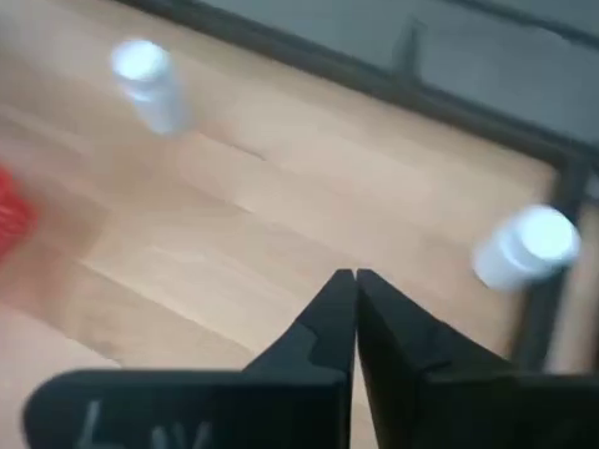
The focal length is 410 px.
Query: Turn the picture a quarter turn counterclockwise: would the white cap @ 532,247 be below or above the white pill bottle @ 141,60?
A. above
B. below
Result: A
Query: Between the white cap @ 532,247 and the white pill bottle @ 141,60, which would min() with key set to pixel x return, the white cap @ 532,247 or the white pill bottle @ 141,60?
A. the white pill bottle
B. the white cap
Result: A
